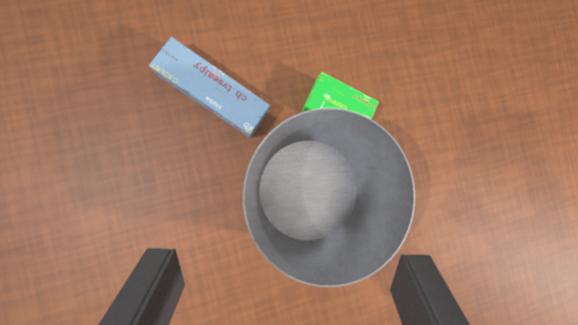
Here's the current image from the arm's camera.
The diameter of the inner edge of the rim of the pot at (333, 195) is 0.115 metres.
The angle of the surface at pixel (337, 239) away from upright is 10°.
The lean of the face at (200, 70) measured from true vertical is 90°.
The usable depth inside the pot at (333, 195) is 0.069 metres.
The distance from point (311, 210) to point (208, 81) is 0.142 metres.
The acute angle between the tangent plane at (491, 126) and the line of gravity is 90°.
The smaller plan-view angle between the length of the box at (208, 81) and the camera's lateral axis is 33°.
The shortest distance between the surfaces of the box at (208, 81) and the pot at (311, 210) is 0.021 metres.
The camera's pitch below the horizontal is 81°.
